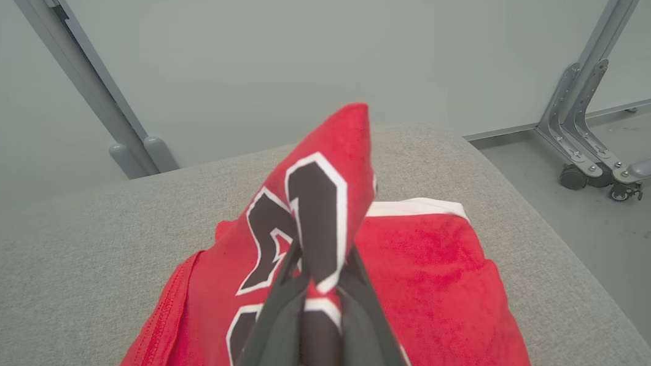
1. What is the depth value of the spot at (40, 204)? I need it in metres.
0.34
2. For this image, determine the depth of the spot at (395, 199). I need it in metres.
0.29
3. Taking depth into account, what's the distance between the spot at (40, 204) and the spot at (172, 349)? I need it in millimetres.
295
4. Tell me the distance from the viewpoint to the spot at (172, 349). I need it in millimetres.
182
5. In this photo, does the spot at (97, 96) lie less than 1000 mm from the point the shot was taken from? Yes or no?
Yes.
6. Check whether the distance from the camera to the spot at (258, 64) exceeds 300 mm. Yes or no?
Yes.
